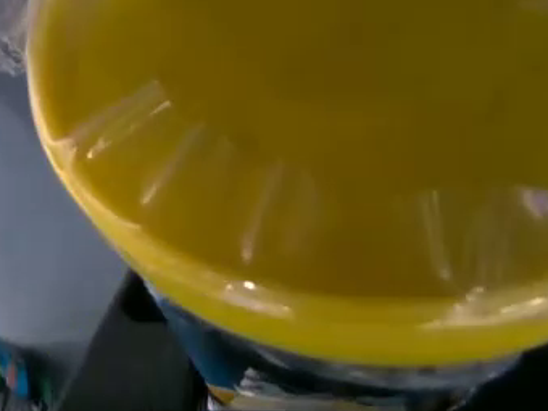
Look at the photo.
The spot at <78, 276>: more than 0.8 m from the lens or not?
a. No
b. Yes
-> a
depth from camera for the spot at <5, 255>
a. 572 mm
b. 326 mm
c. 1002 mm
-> b
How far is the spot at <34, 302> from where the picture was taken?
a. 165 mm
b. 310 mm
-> b
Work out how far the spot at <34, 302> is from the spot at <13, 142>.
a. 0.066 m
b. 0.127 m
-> b
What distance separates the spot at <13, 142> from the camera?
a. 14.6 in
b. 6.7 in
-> a
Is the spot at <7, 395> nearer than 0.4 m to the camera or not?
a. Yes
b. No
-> a
